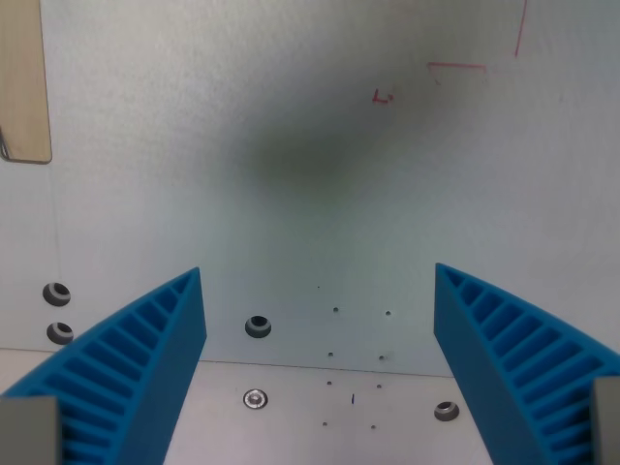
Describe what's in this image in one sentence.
Two blue ribbed gripper fingers are over a mostly bare pale grey surface with drilled holes, a few red marks, and a tan board partly visible at the upper left.
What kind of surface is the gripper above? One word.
Table
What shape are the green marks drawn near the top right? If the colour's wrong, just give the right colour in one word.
Red
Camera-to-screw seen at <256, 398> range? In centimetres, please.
around 43.8 cm
